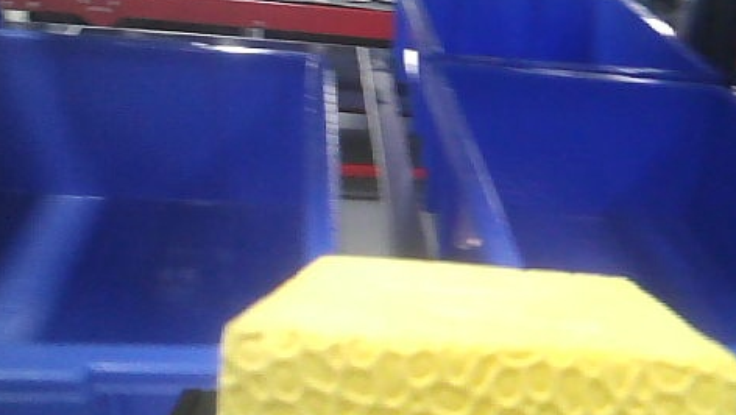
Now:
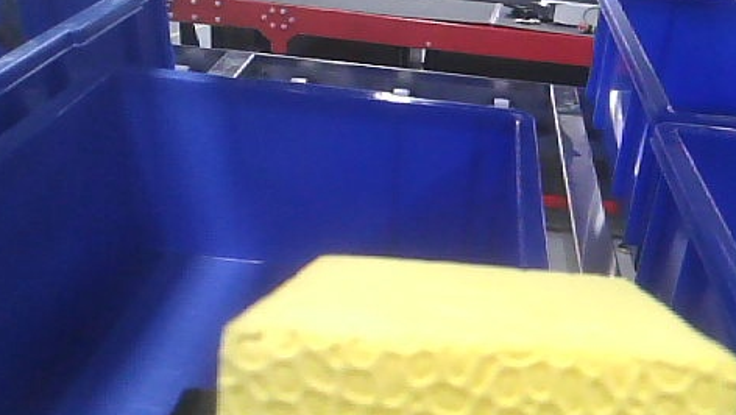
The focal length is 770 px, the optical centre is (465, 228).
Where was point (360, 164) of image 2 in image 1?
[188, 107]
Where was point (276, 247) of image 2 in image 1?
[117, 185]
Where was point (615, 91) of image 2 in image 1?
[413, 49]
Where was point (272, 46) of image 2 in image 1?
[95, 24]
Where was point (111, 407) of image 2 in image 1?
out of view
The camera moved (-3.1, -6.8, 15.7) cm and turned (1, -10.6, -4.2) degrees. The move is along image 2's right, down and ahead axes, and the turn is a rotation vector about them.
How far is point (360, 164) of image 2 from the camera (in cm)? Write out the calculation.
Same point in image 1: (188, 107)
Lens distortion: small
With the camera's turn undone = (188, 107) rotated by (-1, 10.6, 4.2) degrees = (349, 112)
Parallax in y = 112 - 164 = -52 px
Pixels from centre = 112 - 228 = -116 px
Depth = (focal length · move down - pixels from centre · move ahead) / parallax = (770 · (-6.8) - (-116) · 15.7) / (-52) = (-5236 - (-1821.2)) / (-52) = -3414.8 / (-52) = 65.7 cm
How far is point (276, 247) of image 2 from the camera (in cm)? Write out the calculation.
Same point in image 1: (117, 185)
Lens distortion: small
With the camera's turn undone = (117, 185) rotated by (-1, 10.6, 4.2) degrees = (280, 182)
Parallax in y = 182 - 247 = -65 px
Pixels from centre = 182 - 228 = -46 px
Depth = (focal length · move down - pixels from centre · move ahead) / parallax = (770 · (-6.8) - (-46) · 15.7) / (-65) = (-5236 - (-722.2)) / (-65) = -4513.8 / (-65) = 69.4 cm
